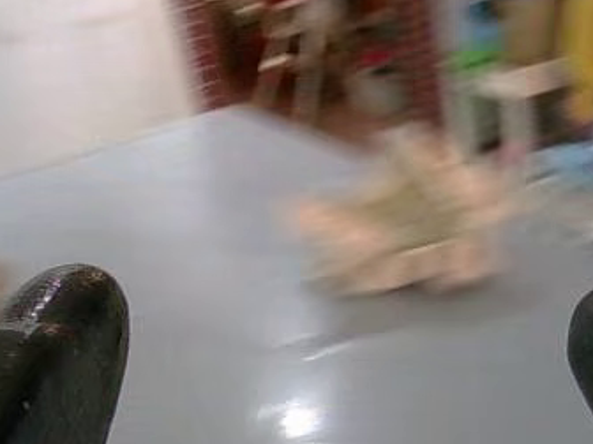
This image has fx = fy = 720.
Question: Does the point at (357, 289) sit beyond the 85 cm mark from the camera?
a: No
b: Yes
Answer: a

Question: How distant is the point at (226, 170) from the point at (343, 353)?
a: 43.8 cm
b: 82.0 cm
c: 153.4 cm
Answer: a

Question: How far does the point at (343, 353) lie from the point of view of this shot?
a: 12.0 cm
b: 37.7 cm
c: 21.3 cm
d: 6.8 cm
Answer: b

